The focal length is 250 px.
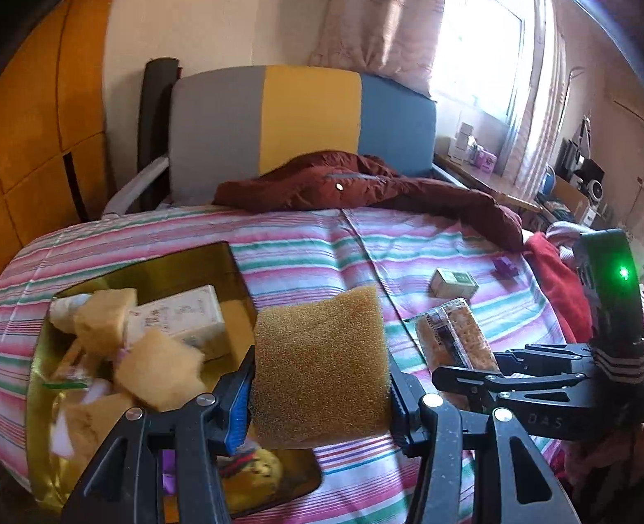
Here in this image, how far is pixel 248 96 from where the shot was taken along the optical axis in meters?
0.774

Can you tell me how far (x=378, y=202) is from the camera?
1.715 ft

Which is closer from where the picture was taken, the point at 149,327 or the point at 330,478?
the point at 330,478

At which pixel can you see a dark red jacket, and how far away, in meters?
(365, 185), 0.491 meters

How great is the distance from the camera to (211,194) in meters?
0.920

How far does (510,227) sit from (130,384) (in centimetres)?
68.5

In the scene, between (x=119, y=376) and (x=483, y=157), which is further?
(x=483, y=157)

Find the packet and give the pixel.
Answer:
(455, 338)

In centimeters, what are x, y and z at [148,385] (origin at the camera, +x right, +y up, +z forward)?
(-11.4, -7.8, 12.2)

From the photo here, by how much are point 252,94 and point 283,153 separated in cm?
27.2

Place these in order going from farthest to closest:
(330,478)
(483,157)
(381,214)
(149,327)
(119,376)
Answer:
(483,157), (381,214), (149,327), (330,478), (119,376)

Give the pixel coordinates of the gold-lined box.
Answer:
(237, 280)

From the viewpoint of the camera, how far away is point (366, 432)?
0.073 metres

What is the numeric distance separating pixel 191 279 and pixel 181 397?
0.191 metres

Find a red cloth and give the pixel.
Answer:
[558, 284]

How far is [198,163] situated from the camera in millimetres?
850

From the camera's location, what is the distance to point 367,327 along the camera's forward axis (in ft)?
0.308

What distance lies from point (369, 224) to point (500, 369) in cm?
34.4

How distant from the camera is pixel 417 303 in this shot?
0.314m

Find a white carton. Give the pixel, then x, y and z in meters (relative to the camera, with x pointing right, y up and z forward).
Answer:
(180,317), at (-0.126, -0.047, 0.196)

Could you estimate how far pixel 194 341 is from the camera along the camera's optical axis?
0.193 meters

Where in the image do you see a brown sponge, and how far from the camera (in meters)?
(320,366), 0.086 meters

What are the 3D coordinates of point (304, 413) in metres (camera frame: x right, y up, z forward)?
(-0.006, -0.053, 0.077)
